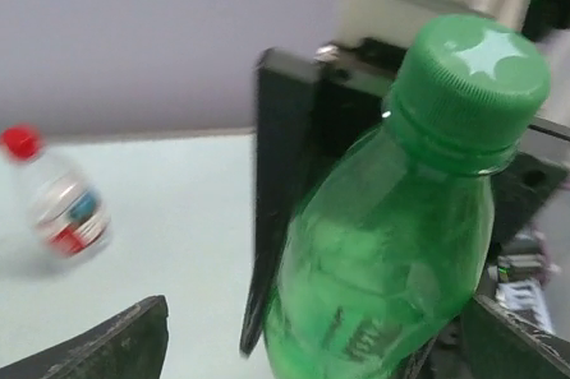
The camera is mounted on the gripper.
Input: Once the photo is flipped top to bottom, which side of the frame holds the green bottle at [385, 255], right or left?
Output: Right.
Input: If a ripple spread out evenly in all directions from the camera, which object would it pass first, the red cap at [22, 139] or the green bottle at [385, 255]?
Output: The green bottle.
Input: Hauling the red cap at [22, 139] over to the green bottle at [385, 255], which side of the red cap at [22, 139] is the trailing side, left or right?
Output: Left.
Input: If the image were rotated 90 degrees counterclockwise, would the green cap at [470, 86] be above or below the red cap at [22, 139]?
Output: Above.
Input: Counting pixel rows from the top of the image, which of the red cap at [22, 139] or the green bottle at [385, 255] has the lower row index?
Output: The red cap.
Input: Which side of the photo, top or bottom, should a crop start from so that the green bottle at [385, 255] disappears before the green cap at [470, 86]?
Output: Bottom.
